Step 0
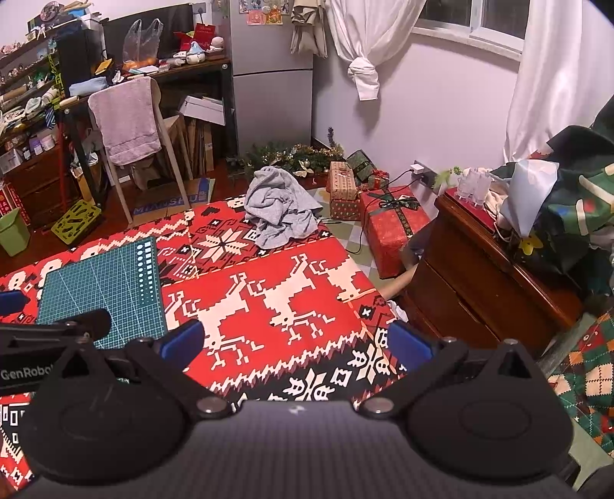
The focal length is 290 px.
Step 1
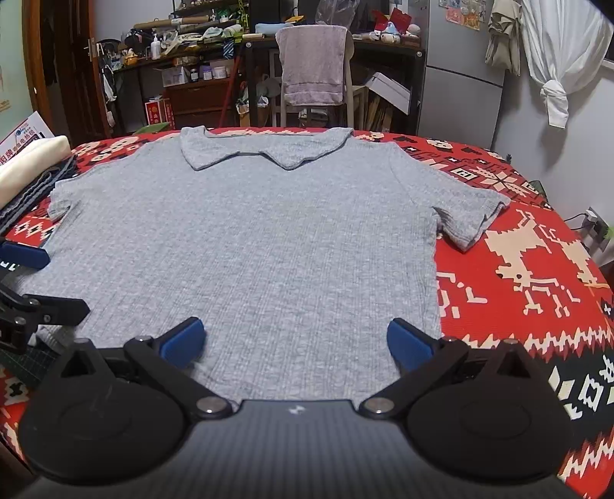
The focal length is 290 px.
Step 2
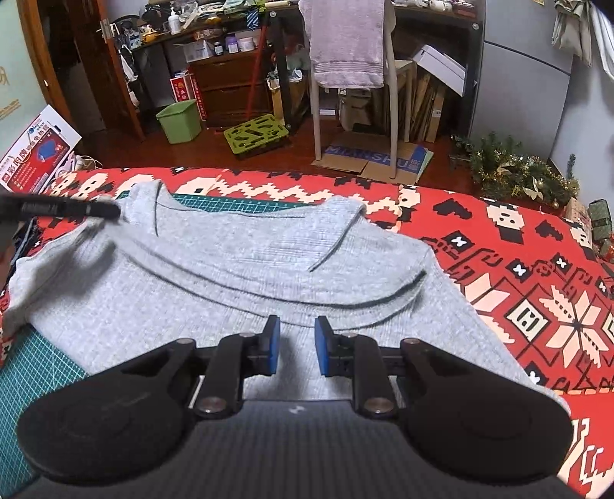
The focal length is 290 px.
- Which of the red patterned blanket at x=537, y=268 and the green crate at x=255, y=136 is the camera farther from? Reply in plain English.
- I'd go with the green crate.
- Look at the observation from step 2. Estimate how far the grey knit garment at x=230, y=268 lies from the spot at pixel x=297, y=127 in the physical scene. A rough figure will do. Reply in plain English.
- Around 1404mm, point to point.
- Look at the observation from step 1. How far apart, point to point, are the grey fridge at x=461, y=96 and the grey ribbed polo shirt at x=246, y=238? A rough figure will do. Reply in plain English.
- About 1571mm apart.
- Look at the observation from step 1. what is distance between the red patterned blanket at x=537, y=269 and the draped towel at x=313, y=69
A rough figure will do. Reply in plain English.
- Just about 1100mm.
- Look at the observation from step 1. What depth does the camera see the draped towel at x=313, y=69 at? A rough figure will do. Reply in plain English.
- Estimated at 976mm.
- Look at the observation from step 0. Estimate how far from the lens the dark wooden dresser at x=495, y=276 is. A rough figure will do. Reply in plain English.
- Around 606mm.
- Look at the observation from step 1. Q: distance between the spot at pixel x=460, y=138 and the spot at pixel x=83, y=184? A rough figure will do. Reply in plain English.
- About 1700mm apart.
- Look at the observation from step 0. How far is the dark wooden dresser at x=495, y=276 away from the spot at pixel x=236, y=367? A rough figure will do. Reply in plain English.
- About 651mm apart.
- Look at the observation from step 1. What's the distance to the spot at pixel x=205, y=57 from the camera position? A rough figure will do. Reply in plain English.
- Around 1430mm.
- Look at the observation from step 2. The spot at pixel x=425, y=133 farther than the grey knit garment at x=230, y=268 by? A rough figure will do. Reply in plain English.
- Around 1045mm, I think.
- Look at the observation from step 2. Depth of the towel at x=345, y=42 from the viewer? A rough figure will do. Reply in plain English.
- It's 720mm away.
